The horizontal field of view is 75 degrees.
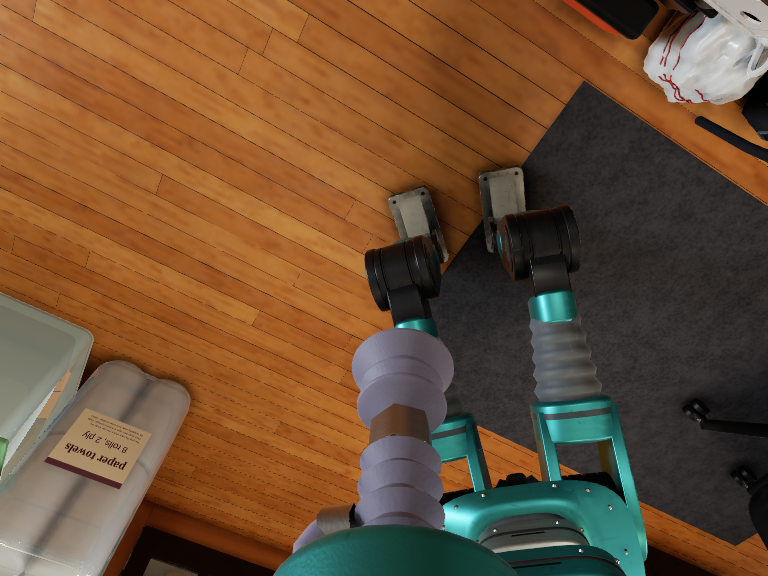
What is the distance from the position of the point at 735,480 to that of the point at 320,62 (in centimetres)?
164.2

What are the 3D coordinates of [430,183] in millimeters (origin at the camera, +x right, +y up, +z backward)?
(104, 234, -1124)

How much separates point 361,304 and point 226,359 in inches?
16.98

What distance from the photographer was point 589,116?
103.2 centimetres

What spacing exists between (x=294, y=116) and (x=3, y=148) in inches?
26.44

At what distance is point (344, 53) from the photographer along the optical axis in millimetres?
997

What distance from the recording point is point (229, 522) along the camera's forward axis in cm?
179.3

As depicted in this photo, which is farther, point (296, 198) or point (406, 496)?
point (296, 198)

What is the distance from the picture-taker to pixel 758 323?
126.4 centimetres

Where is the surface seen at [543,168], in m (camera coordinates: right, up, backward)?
(0.346, 0.260, -1.091)

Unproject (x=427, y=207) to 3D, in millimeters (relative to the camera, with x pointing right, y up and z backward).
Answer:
(98, 181, -1128)

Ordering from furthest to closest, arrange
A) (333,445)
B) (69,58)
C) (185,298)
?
(333,445)
(185,298)
(69,58)

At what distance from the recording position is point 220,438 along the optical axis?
5.168 ft

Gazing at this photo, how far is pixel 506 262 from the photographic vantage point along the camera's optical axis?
2.605ft

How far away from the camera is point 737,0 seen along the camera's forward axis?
54.7 centimetres

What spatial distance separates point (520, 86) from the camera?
1.01 metres

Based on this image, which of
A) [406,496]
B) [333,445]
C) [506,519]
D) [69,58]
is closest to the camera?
[406,496]

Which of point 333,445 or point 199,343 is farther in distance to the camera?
point 333,445

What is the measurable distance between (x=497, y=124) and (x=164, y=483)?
1546 mm

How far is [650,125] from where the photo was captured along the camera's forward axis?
1.04 metres

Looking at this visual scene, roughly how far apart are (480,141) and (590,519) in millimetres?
762

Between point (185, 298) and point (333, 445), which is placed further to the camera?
point (333, 445)

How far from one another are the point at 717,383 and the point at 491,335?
2.103 feet
